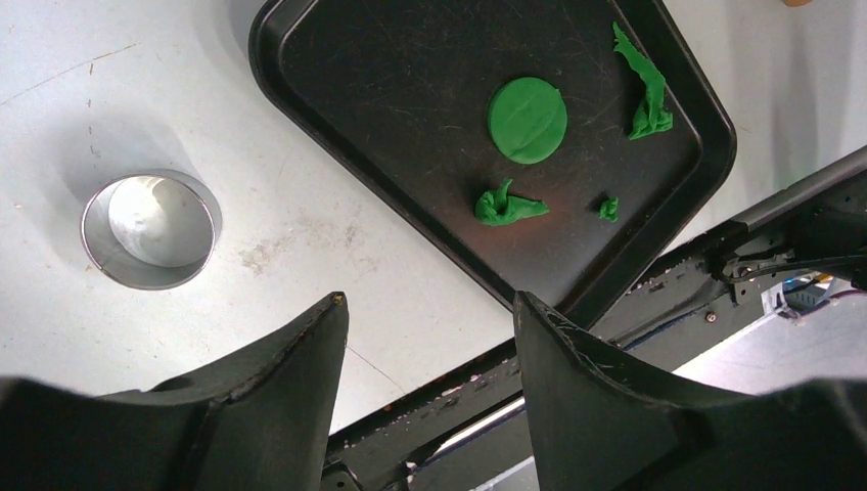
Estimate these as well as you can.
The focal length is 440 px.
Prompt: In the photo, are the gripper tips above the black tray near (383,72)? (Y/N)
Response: N

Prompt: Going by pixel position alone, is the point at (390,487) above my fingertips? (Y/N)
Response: N

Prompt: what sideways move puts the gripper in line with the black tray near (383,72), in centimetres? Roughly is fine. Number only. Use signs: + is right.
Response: -3

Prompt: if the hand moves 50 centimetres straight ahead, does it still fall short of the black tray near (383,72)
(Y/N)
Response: N

